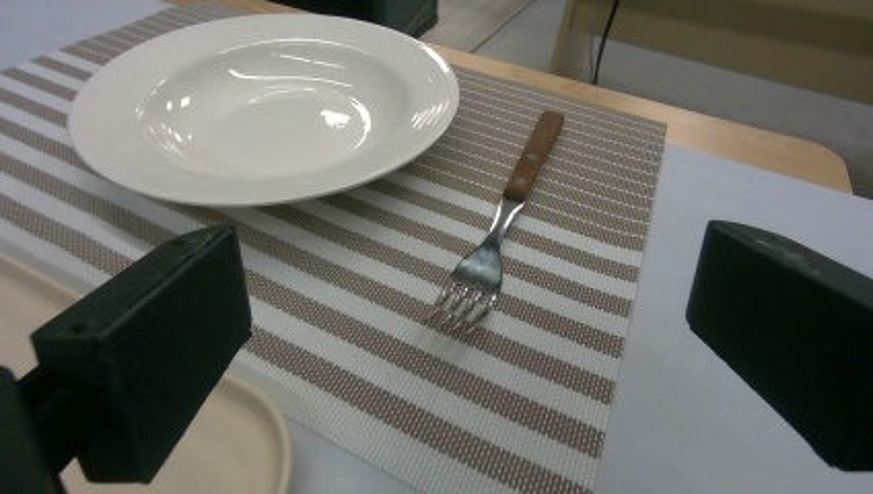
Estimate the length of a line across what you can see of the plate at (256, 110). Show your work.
Actual size ≈ 20.3 cm
Edges: (73, 110), (456, 110)
Size in pixels = 456 - 73 = 383 px
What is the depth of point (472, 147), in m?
0.294
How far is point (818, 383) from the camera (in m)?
0.068
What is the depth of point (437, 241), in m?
0.234
